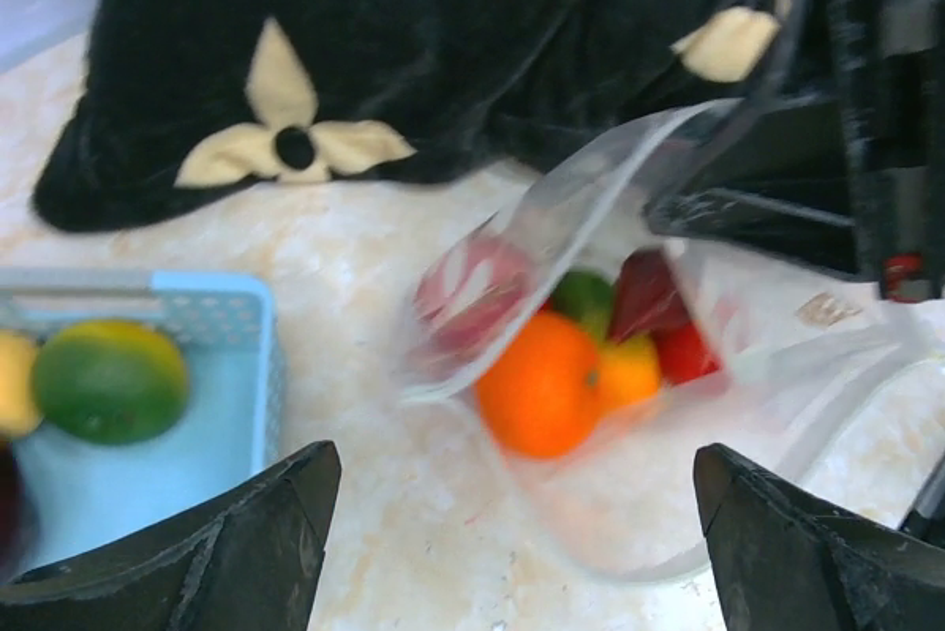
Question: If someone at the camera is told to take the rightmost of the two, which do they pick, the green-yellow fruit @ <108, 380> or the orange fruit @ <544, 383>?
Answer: the orange fruit

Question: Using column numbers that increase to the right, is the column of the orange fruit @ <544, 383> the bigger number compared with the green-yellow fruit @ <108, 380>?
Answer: yes

